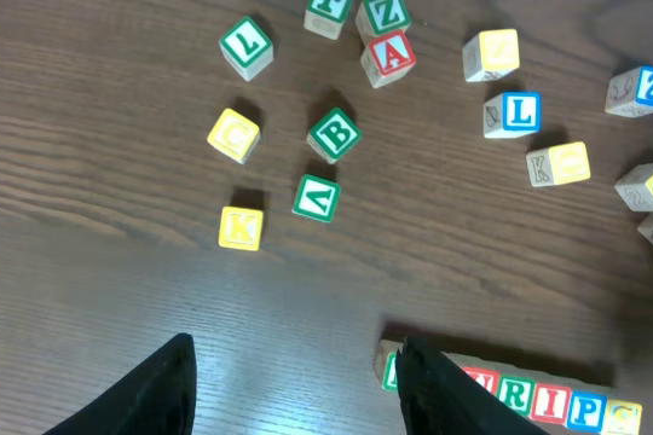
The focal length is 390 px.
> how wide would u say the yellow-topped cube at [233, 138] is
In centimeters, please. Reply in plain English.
Side to side, the width of the yellow-topped cube at [233, 138] is about 3.2 cm.
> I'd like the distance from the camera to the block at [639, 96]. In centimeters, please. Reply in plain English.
The block at [639, 96] lies at roughly 30.6 cm from the camera.
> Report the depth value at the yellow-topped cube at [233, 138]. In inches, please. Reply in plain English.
The range from the camera to the yellow-topped cube at [233, 138] is 11.6 in.
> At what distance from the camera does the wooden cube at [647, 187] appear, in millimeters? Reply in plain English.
Looking through the camera, the wooden cube at [647, 187] is about 308 mm away.
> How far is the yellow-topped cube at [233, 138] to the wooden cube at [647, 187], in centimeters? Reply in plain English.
The real-world distance between the yellow-topped cube at [233, 138] and the wooden cube at [647, 187] is approximately 32.8 cm.
